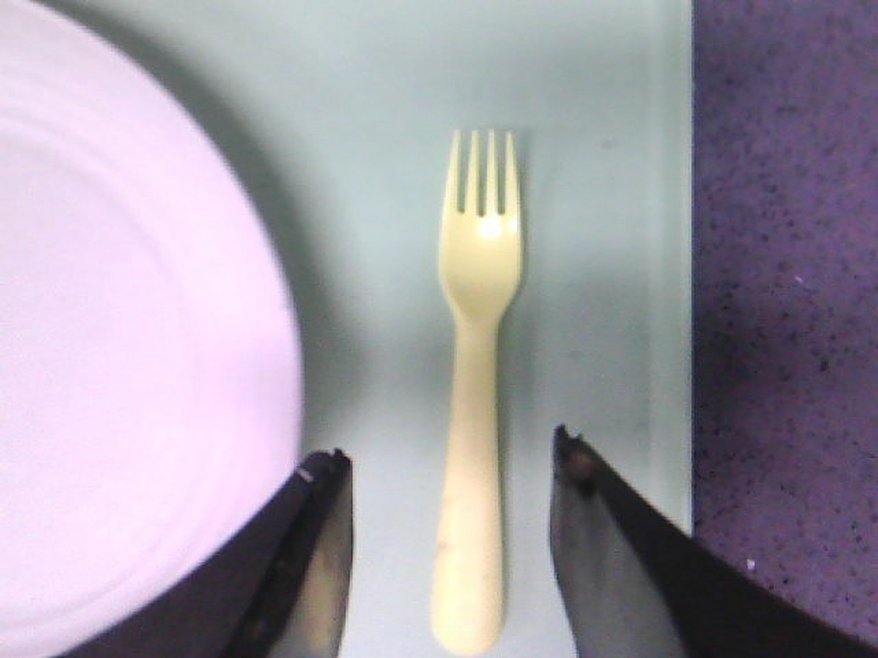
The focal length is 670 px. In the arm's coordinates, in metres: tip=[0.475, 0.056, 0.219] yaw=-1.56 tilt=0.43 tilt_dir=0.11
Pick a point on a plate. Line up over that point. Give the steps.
Plate: pixel (151, 384)
Spot straight below the gripper: (463, 436)
Error right in the picture ≈ -0.096 m
Error up in the picture ≈ 0.018 m
Picture right, in the arm's axes = (cos(yaw), sin(yaw)) = (cos(-1.56), sin(-1.56)) = (0.011, -1.000)
Picture up, in the arm's axes = (-sin(yaw), cos(yaw)) = (1.000, 0.011)
Move = error right × picture right + error up × picture up = -0.096 × (0.011, -1.000) + 0.018 × (1.000, 0.011) = (0.017, 0.096) m
New position = tip + move = (0.475, 0.056) + (0.017, 0.096) = (0.492, 0.152) m
Distance to move = √(0.017² + 0.096²) = 0.097 m
Lined up already (within 0.02 m)? 0.097 ≥ 0.02, so no
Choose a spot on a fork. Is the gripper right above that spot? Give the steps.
Fork: pixel (480, 240)
Spot straight below the gripper: (463, 436)
Error right in the picture ≈ 0.007 m
Error up in the picture ≈ 0.060 m
Picture right, in the arm's axes = (cos(yaw), sin(yaw)) = (cos(-1.56), sin(-1.56)) = (0.011, -1.000)
Picture up, in the arm's axes = (-sin(yaw), cos(yaw)) = (1.000, 0.011)
Move = error right × picture right + error up × picture up = 0.007 × (0.011, -1.000) + 0.060 × (1.000, 0.011) = (0.060, -0.006) m
New position = tip + move = (0.475, 0.056) + (0.060, -0.006) = (0.535, 0.050) m
Distance to move = √(0.060² + (-0.006)²) = 0.060 m
Lined up (within 0.02 m)? 0.060 ≥ 0.02, so no
